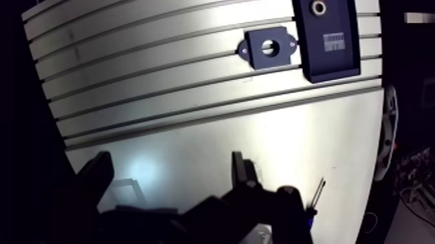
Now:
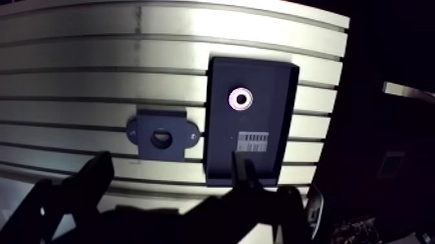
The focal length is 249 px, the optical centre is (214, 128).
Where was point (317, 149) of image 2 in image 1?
[378, 43]
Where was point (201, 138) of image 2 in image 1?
[297, 45]
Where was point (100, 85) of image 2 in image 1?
[208, 19]
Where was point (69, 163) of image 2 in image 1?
[184, 100]
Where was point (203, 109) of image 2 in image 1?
[293, 22]
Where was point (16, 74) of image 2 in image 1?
[119, 31]
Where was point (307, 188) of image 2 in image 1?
[380, 79]
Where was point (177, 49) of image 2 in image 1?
out of view
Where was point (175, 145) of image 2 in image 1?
[282, 51]
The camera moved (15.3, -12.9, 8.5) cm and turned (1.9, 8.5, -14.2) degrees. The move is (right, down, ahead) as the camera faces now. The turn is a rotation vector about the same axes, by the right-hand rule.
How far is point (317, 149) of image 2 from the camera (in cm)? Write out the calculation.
In image 1: (378, 43)
Lens distortion: too large to triangulate
Depth by eye: about 43.0 cm
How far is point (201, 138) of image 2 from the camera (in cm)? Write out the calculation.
In image 1: (297, 45)
Lens distortion: too large to triangulate
Depth by eye: about 40.4 cm
